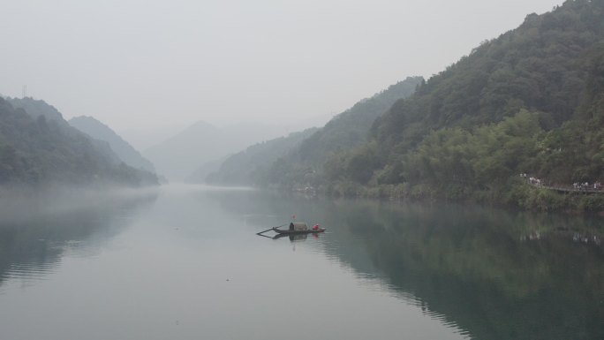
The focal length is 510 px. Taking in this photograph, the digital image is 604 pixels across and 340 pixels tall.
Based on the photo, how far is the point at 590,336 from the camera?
16.3m

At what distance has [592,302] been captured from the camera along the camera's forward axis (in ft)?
64.5

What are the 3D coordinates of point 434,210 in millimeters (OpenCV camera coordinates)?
(16393, 5010, 62312)

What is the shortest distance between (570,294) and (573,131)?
39.0 metres

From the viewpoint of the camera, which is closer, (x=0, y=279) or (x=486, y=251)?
(x=0, y=279)

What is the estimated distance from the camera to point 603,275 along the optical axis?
23.3m

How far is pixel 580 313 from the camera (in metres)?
18.5

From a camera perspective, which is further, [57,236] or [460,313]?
[57,236]

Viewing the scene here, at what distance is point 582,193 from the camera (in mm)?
48031

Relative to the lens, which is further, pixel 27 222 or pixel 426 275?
pixel 27 222

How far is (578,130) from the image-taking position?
172ft

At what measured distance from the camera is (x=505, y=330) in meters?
17.2

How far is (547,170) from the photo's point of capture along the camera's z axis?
55531 millimetres

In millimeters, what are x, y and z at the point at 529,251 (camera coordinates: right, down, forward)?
(13848, 4948, 30766)

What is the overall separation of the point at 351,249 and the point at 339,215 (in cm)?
2715

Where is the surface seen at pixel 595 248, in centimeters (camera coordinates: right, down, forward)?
(1746, 467, 3005)

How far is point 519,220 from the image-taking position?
4669cm

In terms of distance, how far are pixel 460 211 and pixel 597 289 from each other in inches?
1508

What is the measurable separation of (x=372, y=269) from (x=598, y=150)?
31.5m

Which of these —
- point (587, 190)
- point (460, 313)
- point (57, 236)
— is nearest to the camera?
point (460, 313)

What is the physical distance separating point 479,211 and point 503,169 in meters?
8.36

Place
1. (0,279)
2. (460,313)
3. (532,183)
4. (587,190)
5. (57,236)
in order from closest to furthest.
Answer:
(460,313)
(0,279)
(57,236)
(587,190)
(532,183)

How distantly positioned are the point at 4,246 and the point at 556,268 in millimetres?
33804
